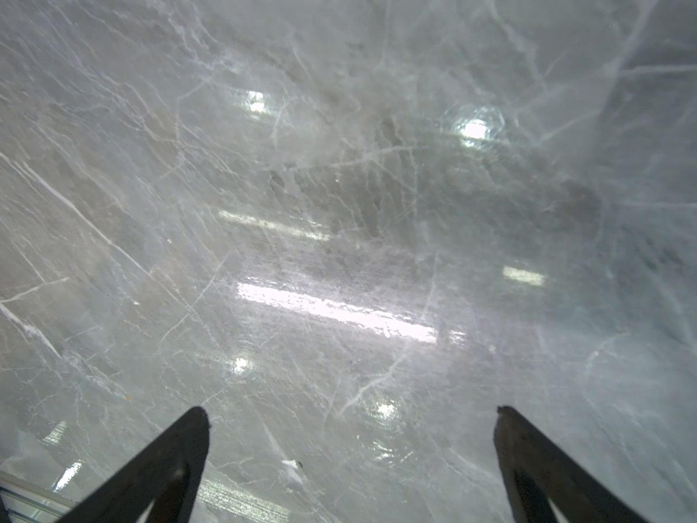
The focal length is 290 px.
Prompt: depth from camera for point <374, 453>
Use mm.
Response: 163 mm

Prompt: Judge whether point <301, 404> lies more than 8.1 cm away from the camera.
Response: yes

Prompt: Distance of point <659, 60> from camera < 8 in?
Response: yes

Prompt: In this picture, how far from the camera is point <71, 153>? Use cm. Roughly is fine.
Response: 15 cm

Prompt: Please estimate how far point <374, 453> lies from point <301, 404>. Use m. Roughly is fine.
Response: 0.05 m

